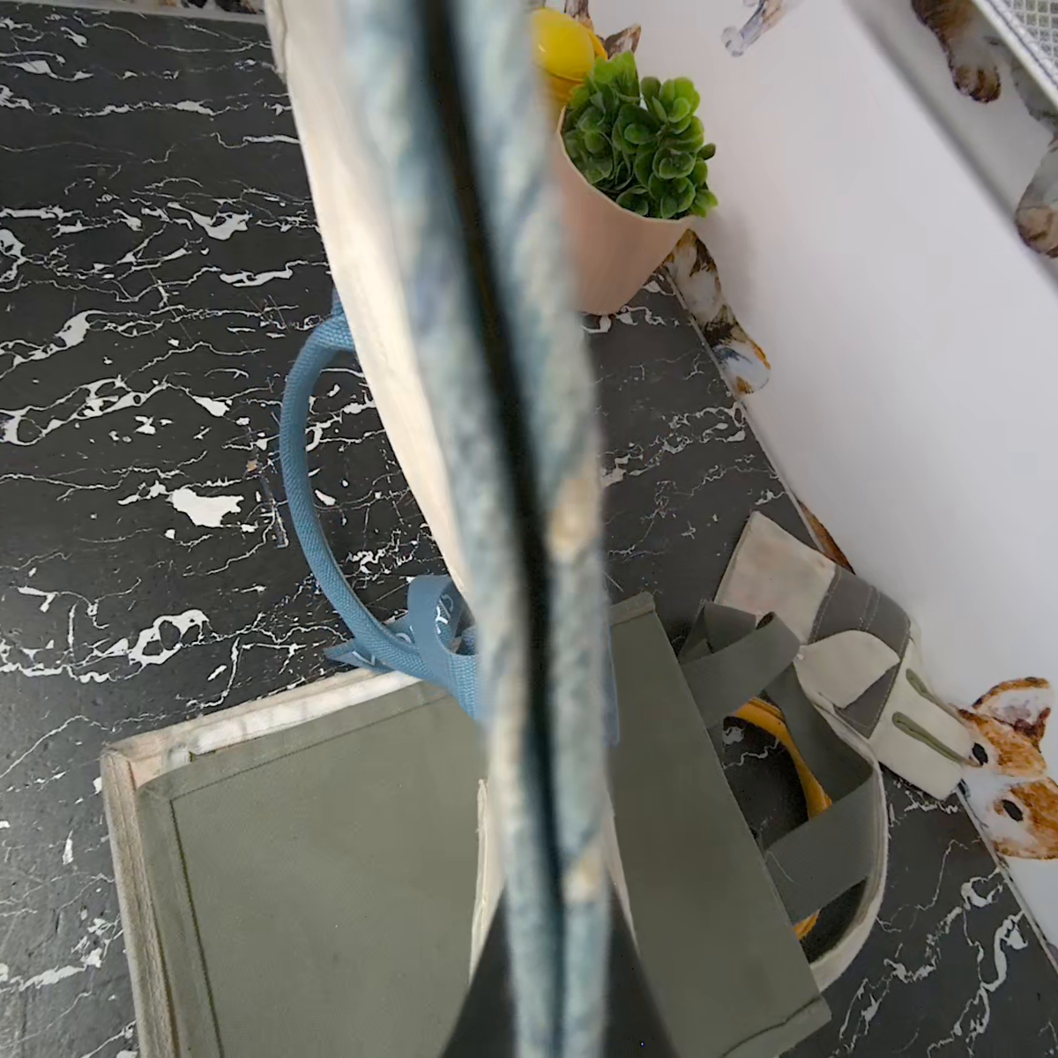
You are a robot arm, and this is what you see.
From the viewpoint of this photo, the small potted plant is 0.45 m away.
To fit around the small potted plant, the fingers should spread 0.11 m.
